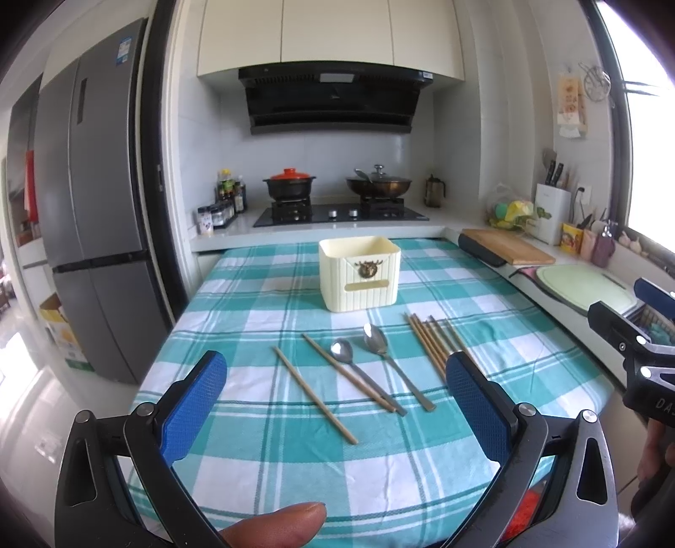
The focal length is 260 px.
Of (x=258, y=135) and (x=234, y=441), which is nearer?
(x=234, y=441)

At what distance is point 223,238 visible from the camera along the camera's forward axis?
2.967 ft

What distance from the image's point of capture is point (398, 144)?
1357 mm

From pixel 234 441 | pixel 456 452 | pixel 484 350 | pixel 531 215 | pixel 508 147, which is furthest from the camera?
pixel 508 147

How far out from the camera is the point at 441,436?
0.268 meters

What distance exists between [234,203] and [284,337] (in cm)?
104.1

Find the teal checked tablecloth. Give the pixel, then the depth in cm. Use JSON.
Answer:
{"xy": [262, 291], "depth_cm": 63.6}

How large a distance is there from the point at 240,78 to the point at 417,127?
1031 millimetres

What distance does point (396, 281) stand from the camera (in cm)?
54.7

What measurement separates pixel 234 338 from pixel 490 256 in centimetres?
73.4

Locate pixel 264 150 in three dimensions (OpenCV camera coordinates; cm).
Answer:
(-39.2, -71.6, 129.0)

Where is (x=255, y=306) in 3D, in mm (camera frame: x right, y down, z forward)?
(-181, 61, 570)

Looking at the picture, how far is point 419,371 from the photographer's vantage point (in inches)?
15.06

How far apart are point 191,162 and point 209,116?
0.352 metres

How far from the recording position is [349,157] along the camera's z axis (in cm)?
136.7

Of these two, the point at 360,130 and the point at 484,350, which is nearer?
the point at 484,350

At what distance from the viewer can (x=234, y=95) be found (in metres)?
1.118

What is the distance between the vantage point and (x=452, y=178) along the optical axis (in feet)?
4.049
